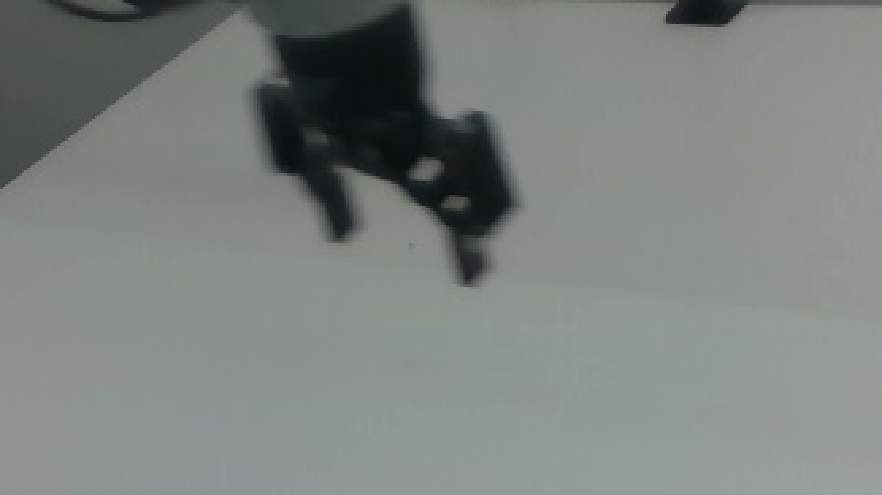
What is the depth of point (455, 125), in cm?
80.4
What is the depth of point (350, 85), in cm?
78.7
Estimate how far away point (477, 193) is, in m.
0.810
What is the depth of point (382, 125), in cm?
82.2
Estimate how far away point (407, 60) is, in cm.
79.2
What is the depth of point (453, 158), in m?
0.801
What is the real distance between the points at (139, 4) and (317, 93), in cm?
13.8
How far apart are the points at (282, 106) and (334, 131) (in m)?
0.048
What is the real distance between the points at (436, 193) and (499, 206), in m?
0.032
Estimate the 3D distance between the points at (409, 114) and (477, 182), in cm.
4.7
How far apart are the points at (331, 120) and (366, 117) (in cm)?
1.8
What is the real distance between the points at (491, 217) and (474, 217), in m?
0.009
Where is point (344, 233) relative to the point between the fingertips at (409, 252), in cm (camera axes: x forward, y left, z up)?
2.3, 3.6, 1.2
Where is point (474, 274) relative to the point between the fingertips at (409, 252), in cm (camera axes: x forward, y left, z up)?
-4.0, -3.3, -1.4
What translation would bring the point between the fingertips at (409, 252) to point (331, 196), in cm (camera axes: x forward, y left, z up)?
0.4, 4.3, 3.2
